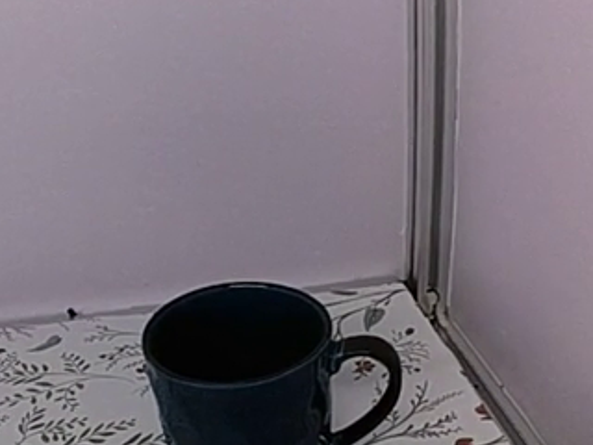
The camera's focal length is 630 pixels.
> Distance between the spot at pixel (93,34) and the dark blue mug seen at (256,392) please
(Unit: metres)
0.306 metres
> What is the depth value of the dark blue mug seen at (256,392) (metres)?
0.253 metres
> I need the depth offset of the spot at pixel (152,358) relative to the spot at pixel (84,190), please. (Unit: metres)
-0.207 metres
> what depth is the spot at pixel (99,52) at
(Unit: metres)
0.440 metres
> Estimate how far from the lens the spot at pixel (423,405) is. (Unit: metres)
0.360 metres
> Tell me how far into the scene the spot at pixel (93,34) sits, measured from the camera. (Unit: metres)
0.434 metres
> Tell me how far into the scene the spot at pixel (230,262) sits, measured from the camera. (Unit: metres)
0.518 metres
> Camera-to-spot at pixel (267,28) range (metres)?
0.457 metres
